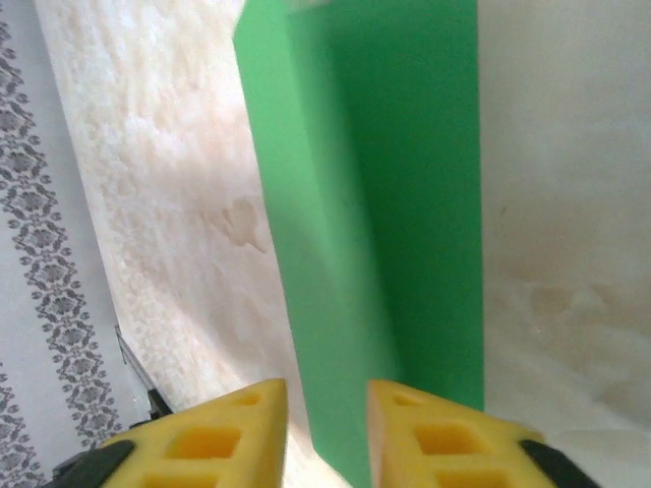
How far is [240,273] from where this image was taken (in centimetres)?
22.7

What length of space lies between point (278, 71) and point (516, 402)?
0.135m

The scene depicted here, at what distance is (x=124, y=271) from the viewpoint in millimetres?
516

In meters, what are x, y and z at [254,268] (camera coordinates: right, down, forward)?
(-0.037, 0.011, 0.211)

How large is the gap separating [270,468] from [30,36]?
0.737 m

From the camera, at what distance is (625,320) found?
0.081 meters

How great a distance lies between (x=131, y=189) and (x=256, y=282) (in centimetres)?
23.0

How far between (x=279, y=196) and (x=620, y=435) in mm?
136

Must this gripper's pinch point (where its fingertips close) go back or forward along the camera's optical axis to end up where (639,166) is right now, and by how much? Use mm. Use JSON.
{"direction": "back", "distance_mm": 20}

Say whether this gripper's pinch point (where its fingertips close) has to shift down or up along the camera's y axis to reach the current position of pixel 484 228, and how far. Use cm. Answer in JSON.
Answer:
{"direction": "up", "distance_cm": 4.0}

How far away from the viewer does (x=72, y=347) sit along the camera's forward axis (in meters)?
0.685

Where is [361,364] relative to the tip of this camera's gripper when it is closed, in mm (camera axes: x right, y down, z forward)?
(13, 10, 64)

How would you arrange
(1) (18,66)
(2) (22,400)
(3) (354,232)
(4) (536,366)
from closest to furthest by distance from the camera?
(4) (536,366) → (3) (354,232) → (1) (18,66) → (2) (22,400)

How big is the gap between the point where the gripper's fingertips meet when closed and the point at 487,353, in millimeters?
48

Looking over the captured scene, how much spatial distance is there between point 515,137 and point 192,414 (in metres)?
0.088

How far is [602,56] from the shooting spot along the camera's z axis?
7.3 cm

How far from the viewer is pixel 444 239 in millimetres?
112

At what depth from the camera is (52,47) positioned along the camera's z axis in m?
0.513

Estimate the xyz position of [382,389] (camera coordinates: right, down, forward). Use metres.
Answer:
(0.012, 0.030, 0.083)

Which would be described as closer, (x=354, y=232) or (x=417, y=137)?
(x=417, y=137)

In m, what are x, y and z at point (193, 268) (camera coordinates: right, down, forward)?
(-0.095, 0.015, 0.289)

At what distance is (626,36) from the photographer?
0.070 m

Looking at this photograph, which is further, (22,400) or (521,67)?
(22,400)

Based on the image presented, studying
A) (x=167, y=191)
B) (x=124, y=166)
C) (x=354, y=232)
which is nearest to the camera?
(x=354, y=232)

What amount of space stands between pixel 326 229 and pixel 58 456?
0.819 metres

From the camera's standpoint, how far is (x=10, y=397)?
25.24 inches

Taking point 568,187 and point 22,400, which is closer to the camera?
point 568,187
